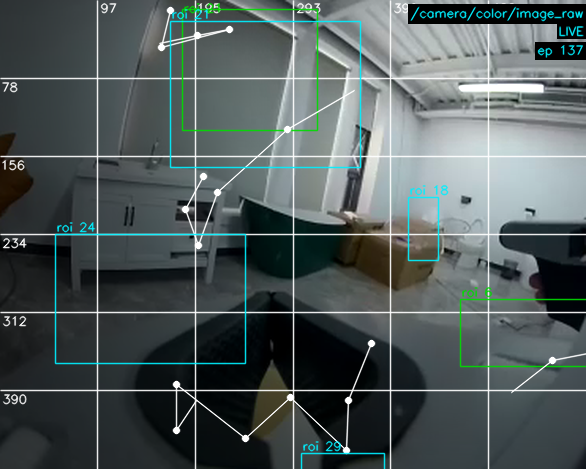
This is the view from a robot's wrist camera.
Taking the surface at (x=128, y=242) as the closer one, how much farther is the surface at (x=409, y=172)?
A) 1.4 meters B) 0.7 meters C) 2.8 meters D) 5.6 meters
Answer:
C)
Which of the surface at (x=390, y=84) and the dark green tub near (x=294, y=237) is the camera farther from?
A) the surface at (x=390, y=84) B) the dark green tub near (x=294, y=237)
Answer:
A)
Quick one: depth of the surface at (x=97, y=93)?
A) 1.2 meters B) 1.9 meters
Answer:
A)
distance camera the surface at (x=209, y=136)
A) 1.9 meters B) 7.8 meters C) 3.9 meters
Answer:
A)
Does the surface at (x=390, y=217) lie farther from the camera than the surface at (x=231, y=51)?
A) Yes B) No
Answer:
A)
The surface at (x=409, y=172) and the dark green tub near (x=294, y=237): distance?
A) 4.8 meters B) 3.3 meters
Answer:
B)
